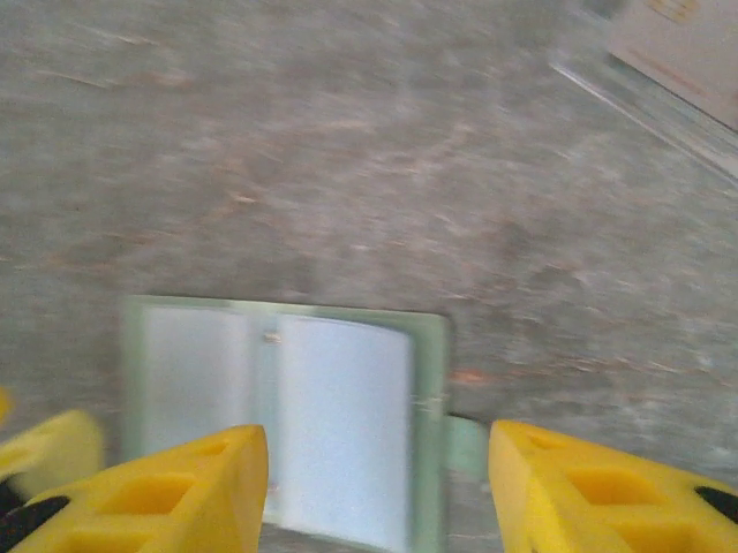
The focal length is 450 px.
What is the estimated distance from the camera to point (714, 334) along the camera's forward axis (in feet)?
0.498

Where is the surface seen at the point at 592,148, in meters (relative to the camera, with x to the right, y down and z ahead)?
(0.078, -0.045, 0.160)

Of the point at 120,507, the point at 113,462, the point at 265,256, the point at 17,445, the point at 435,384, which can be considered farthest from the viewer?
the point at 113,462

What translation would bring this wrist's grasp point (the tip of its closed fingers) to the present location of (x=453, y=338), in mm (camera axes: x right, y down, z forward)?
(32, -9, 86)

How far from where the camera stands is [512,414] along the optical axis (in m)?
0.175

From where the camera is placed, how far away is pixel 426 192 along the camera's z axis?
0.180 m

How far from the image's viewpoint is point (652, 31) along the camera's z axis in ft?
0.499

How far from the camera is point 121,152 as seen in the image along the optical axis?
0.227m

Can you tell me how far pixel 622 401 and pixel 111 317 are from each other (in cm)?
24.1

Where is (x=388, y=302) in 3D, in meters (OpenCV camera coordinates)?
(0.006, 0.012, 0.188)

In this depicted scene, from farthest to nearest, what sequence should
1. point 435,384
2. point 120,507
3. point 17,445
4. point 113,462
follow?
point 113,462
point 435,384
point 17,445
point 120,507

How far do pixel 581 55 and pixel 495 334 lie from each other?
106 mm

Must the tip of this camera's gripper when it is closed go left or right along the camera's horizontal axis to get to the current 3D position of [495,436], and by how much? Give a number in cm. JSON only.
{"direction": "right", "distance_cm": 2.3}

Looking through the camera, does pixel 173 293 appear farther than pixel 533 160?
Yes

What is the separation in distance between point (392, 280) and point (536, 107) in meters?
0.085

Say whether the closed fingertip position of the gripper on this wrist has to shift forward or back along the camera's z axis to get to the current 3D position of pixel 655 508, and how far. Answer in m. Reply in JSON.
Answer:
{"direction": "back", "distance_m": 0.034}

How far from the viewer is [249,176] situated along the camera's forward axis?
0.671 feet

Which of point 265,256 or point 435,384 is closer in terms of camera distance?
point 435,384

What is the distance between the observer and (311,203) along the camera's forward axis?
0.196m

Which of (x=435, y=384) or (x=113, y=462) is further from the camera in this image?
(x=113, y=462)

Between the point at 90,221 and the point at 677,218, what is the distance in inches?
10.53

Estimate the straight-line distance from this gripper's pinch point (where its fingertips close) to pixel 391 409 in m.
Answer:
0.094

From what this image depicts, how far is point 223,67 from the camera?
0.675 feet

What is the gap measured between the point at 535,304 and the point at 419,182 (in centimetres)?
6.5

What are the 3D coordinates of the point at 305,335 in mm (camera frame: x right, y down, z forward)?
(-29, 27, 191)

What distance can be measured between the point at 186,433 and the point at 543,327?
0.178m

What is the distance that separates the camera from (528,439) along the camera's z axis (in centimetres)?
8.0
